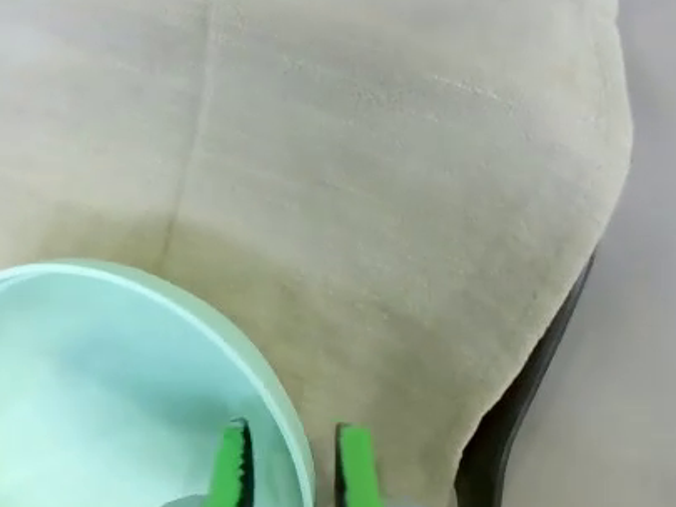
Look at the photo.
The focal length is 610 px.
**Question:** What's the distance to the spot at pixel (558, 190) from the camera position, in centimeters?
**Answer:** 14.6cm

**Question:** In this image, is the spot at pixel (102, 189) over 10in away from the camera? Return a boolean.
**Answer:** false

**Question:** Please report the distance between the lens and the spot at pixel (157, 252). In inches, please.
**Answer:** 6.7in

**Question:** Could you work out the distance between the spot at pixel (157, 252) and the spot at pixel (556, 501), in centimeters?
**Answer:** 14.8cm

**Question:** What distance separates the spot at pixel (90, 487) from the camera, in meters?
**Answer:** 0.158m

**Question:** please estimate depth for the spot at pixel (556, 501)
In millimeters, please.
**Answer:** 177mm

